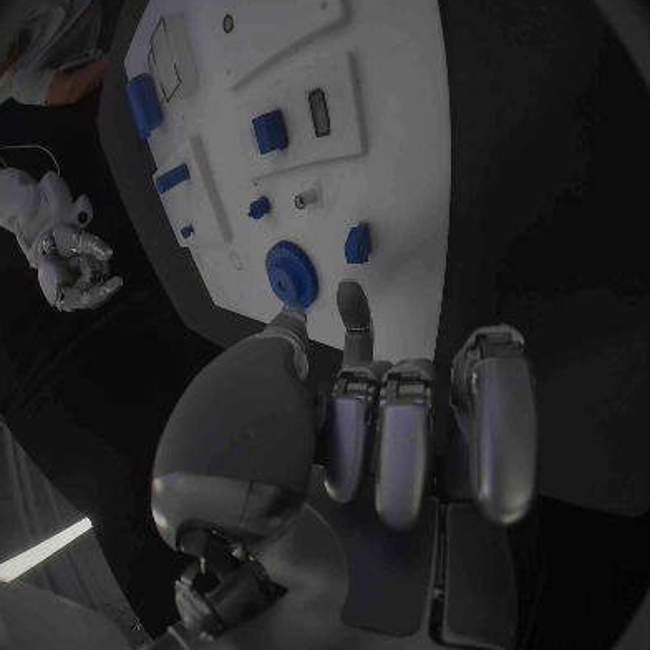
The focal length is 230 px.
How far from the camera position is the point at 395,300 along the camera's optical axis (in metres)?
0.18

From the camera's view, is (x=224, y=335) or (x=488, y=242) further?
(x=224, y=335)

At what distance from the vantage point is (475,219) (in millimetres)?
119

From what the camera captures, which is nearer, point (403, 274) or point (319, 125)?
point (319, 125)

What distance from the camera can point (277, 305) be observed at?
0.30 meters

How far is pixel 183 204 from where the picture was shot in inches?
10.31

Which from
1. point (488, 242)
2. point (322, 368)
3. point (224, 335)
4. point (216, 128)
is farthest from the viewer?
point (224, 335)

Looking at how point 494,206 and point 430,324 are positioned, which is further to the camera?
point 430,324

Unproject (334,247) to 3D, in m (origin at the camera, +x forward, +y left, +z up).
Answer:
(0.191, -0.008, 0.053)

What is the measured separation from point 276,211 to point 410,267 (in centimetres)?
13.0

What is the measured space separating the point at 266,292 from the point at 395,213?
0.20 meters

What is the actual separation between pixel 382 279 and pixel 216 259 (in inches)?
10.36

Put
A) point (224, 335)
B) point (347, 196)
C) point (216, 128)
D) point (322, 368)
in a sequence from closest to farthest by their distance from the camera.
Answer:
point (347, 196), point (216, 128), point (322, 368), point (224, 335)

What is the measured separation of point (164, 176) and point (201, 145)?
0.05 m

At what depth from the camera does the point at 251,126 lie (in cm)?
15.3

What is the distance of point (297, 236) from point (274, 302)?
108mm

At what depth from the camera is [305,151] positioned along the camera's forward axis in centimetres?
14.5

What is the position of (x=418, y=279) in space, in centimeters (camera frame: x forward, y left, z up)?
(15.9, -6.9, 2.7)

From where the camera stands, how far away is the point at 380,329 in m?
0.21

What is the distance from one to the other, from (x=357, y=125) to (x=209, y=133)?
16.9 cm

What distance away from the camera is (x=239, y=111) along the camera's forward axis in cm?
14.8

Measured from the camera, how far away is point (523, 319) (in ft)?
0.41

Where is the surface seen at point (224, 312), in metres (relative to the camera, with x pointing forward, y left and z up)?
(0.427, 0.199, 0.021)
